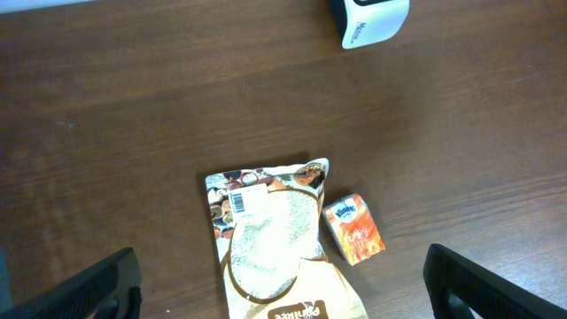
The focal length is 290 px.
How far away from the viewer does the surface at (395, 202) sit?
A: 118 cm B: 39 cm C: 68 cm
B
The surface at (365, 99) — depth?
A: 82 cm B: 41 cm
B
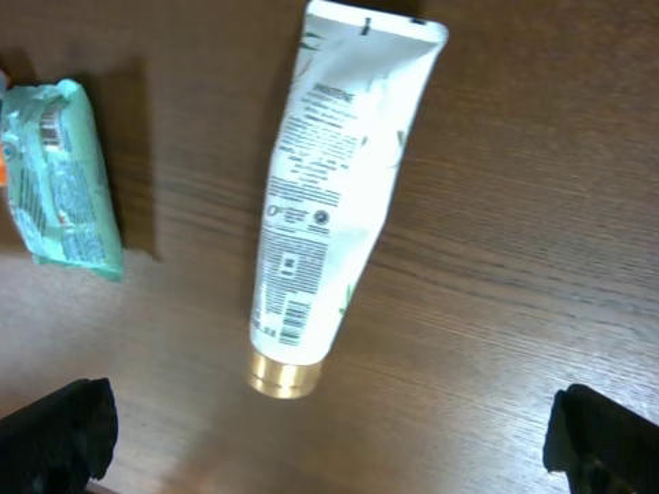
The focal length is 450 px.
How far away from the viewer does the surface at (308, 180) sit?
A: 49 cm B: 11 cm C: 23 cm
C
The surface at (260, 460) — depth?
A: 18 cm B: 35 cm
B
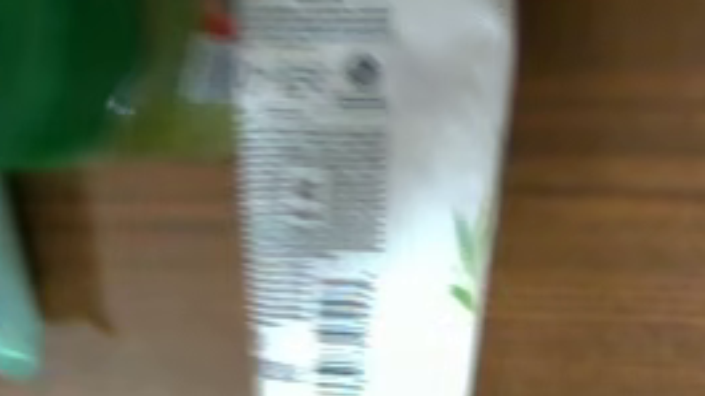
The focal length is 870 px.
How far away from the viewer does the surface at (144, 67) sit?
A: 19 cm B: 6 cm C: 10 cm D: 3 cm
A
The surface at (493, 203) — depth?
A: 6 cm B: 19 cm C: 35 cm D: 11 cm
B
